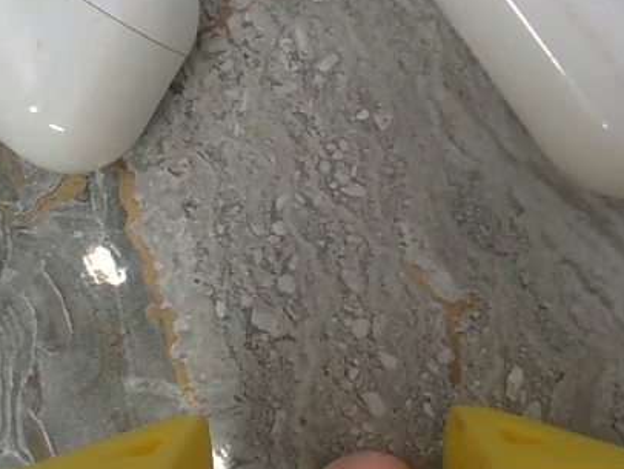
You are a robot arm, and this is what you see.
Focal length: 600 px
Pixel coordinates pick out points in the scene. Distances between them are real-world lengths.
Tell me the distance between the point at (x=590, y=463) and the point at (x=76, y=359). Roughly is fine.
Answer:
4 in
How far does the point at (x=6, y=222) lie from the point of view of this shot? Roughly is fine.
Answer:
5 in
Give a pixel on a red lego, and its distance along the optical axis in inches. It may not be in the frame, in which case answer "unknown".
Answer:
unknown
Find a desk. Give the pixel, then the depth in inches. It may not be in the frame, in which case answer "unknown".
Answer:
(x=320, y=196), 4 in
